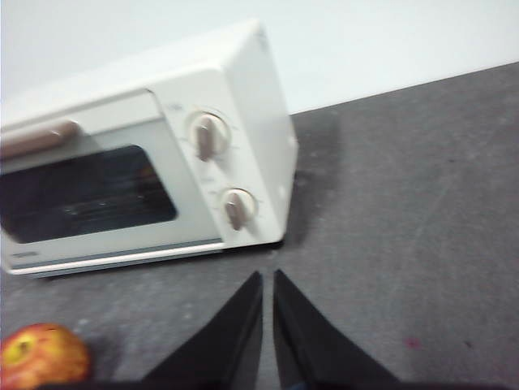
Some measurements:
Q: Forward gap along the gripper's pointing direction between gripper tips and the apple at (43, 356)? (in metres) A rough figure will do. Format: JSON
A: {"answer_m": 0.11}
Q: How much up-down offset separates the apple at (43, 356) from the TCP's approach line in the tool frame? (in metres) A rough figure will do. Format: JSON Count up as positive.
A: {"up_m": -0.15}
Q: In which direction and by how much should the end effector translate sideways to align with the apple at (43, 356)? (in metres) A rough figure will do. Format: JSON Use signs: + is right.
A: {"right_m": -0.17}
